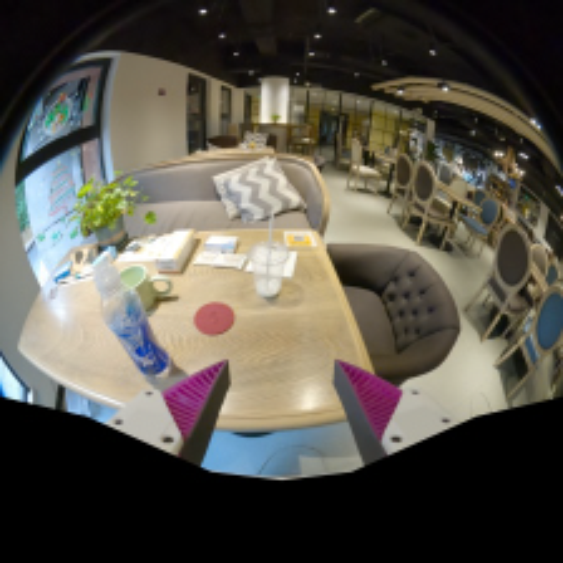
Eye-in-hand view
Give the pixel coordinates of a zigzag cushion.
Answer: <260, 187>
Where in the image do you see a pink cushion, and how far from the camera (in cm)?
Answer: This photo doesn't show any pink cushion.
how far away is pixel <202, 240> from the camera in this shot
Round it. Reply in plain English.
Answer: Estimated at 68 cm.
Where in the image can you see a pale wooden table?
Answer: <265, 340>
